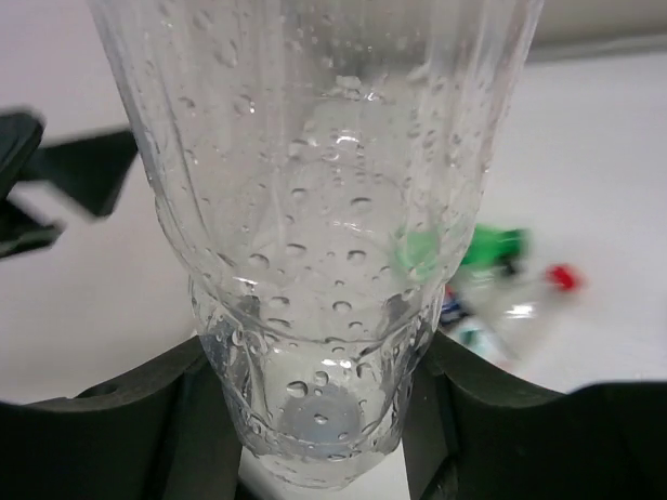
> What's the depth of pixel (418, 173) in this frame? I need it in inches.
2.7 in or so.
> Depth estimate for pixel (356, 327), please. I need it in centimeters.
8.1 cm or so.
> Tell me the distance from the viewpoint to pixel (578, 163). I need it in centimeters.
49.8 cm.
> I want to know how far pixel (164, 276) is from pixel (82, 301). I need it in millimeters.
My estimate is 134 mm.
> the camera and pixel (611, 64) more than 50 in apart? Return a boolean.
False
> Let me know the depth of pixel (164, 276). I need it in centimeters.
Approximately 78.0 cm.
